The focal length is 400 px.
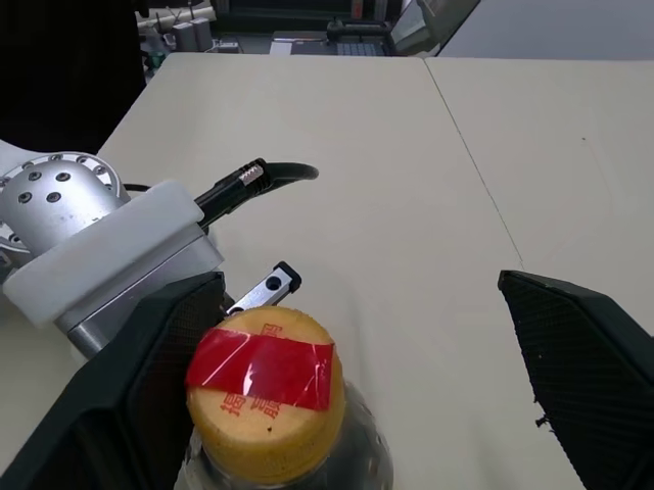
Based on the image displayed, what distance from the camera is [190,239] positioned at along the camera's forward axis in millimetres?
142

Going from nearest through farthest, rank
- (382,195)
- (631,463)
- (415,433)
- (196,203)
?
(631,463)
(196,203)
(415,433)
(382,195)

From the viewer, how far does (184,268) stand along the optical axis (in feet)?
0.454

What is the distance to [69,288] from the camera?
0.393 ft

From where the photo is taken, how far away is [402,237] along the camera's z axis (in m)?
0.333

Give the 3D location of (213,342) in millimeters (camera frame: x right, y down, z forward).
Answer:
(-21, 19, 79)

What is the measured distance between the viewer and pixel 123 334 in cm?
6.9

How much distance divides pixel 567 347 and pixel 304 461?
5.4 cm

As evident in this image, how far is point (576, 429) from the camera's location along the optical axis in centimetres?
7.3

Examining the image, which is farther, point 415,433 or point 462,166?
point 462,166

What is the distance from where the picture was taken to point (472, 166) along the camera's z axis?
40.7 cm

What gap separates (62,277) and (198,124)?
0.380 m

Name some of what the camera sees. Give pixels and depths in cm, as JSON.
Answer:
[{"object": "yellowish red-taped cap", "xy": [268, 392], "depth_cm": 7.5}]

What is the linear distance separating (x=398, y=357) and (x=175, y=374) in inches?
8.09

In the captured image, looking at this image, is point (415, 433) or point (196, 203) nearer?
point (196, 203)

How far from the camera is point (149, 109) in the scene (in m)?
0.495

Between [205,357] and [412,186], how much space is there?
333mm

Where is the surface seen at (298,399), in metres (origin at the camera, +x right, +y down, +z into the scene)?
(-0.004, 0.029, 0.075)
